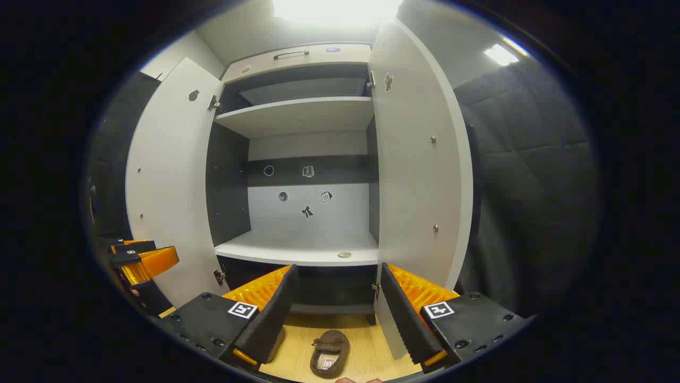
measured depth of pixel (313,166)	25 inches
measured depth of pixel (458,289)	27 inches
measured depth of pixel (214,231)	16 inches
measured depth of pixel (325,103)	15 inches
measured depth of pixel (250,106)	21 inches
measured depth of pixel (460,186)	4 inches
